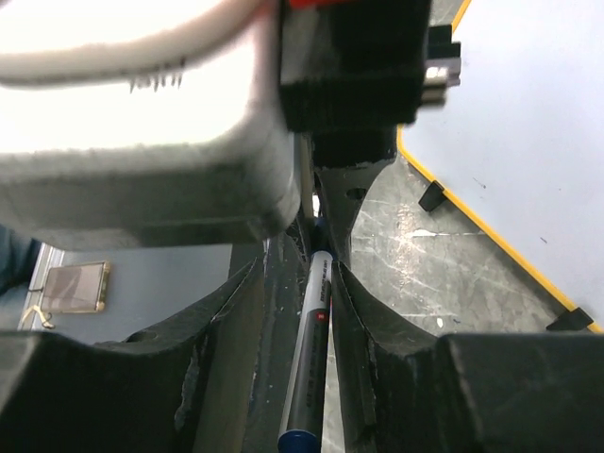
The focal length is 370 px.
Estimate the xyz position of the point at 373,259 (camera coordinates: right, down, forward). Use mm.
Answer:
(67, 36, 389)

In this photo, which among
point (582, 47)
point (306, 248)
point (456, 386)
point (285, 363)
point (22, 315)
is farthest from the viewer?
point (22, 315)

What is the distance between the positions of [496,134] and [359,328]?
280 millimetres

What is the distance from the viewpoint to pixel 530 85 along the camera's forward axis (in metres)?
0.277

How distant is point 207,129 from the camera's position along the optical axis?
3.5cm

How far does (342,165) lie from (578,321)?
0.264 m

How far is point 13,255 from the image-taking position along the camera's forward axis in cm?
78.0

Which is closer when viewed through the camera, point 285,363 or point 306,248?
point 306,248

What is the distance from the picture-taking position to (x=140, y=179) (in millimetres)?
38

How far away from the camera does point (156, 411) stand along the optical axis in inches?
2.22

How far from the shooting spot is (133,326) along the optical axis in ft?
1.705

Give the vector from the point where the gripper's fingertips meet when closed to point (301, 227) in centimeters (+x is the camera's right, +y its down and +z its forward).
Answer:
(0.2, -1.7, 0.8)

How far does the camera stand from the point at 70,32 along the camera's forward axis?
3.4cm

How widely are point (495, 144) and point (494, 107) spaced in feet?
0.101

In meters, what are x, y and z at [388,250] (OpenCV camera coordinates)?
(0.082, 0.027, 0.384)

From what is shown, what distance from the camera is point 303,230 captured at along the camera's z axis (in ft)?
0.523

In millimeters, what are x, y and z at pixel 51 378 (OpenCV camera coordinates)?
(-24, 14, 34)

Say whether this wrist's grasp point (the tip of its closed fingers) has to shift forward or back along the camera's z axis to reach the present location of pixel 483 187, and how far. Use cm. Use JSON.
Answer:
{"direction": "forward", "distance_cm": 16.9}

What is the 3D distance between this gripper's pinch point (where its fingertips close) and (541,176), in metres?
0.232

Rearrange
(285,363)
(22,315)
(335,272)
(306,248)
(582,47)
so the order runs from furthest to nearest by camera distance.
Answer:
(22,315) > (285,363) > (582,47) > (306,248) > (335,272)

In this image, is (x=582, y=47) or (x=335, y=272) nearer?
(x=335, y=272)

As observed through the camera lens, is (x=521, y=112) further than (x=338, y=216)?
Yes

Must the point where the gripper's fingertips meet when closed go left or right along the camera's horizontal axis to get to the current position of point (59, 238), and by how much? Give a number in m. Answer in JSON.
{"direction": "left", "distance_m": 0.029}

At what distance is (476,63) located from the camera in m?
0.308

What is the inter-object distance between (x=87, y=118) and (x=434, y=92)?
2.96 inches

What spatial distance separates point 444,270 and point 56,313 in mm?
619

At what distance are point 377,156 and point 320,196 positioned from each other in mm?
43
